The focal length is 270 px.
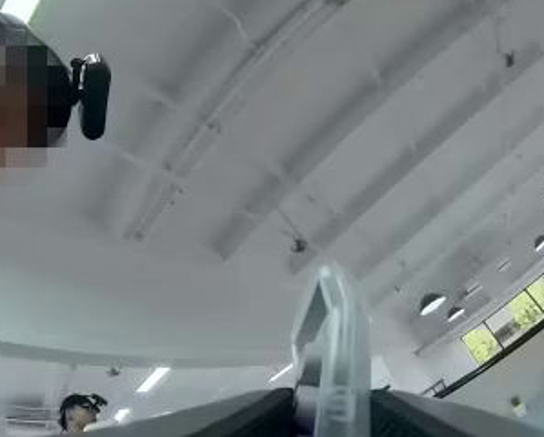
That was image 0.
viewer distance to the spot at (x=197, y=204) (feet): 9.4
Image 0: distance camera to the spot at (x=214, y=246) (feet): 11.2
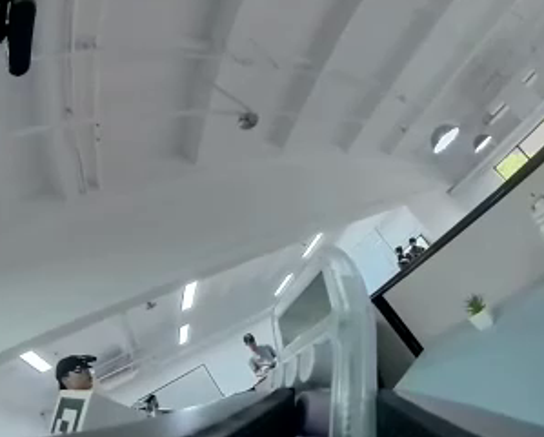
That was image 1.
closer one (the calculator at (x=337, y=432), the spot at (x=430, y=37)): calculator at (x=337, y=432)
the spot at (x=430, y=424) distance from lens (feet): 0.2
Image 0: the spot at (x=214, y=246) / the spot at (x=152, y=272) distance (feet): 2.9
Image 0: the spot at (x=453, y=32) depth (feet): 7.5
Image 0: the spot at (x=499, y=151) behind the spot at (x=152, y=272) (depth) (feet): 3.4
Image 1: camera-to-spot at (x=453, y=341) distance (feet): 1.9
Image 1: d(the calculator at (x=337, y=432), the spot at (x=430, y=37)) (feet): 15.2
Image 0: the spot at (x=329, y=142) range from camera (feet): 9.4
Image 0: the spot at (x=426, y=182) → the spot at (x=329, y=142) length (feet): 6.8
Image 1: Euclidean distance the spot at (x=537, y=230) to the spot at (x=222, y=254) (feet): 8.7
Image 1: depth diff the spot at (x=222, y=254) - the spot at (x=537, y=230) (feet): 7.8
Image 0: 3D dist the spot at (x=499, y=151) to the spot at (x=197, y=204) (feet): 15.8
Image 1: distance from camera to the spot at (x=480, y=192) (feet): 16.8
